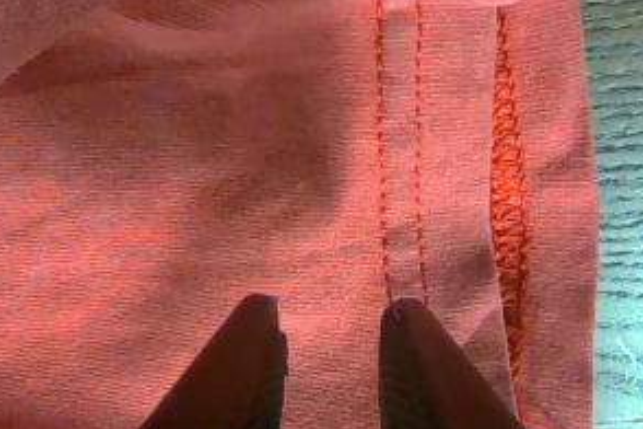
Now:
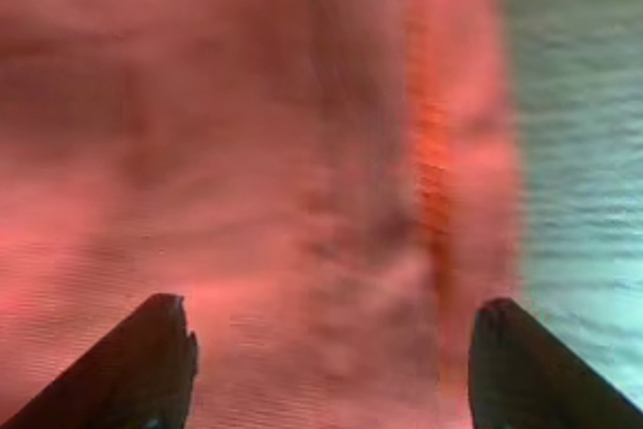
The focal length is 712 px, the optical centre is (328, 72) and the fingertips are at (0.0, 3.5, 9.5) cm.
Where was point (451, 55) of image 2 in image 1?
[539, 97]
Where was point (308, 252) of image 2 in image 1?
[383, 286]
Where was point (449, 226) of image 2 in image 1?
[525, 265]
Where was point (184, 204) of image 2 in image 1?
[263, 235]
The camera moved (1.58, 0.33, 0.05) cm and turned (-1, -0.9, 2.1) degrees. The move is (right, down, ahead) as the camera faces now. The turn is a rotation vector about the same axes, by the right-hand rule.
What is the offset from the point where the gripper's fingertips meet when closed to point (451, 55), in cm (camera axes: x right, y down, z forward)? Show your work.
In image 1: (539, 97)
Lens distortion: small
Without the rotation = (539, 97) rotated by (1, 0.9, -2.1) degrees = (552, 77)
Shift in x = 552 - 451 = 101 px
Pixels from centre = 552 - 328 = 224 px
Depth = (focal length * move right - pixels from centre * move ahead) / shift = (712 * 1.58 - 224 * 0.05) / 101 = (1124.96 - 11.2) / 101 = 1113.76 / 101 = 11.0 cm
Right of the camera = (x - centre x) * depth / focal length = (451 - 328) * 11.0 / 712 = 1.9 cm
Down from the camera = (y - centre y) * depth / focal length = (55 - 72) * 11.0 / 712 = -0.3 cm
Offset = (right, down, depth) - fingertips = (1.9, -0.3, 11.0) - (0.0, 3.5, 9.5) = (1.9, -3.8, 1.5) cm
Is that point where the fingertips would close? no
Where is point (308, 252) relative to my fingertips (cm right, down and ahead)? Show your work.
In image 1: (383, 286)
Lens distortion: small
Without the rotation = (383, 286) rotated by (1, 0.9, -2.1) degrees = (402, 270)
Shift in x = 402 - 308 = 94 px
Pixels from centre = 402 - 328 = 74 px
Depth = (focal length * move right - pixels from centre * move ahead) / shift = (712 * 1.58 - 74 * 0.05) / 94 = (1124.96 - 3.7) / 94 = 1121.26 / 94 = 11.9 cm
Right of the camera = (x - centre x) * depth / focal length = (308 - 328) * 11.9 / 712 = -0.3 cm
Down from the camera = (y - centre y) * depth / focal length = (252 - 72) * 11.9 / 712 = 3.0 cm
Offset = (right, down, depth) - fingertips = (-0.3, 3.0, 11.9) - (0.0, 3.5, 9.5) = (-0.3, -0.5, 2.4) cm
Is that point where the fingertips would close? no
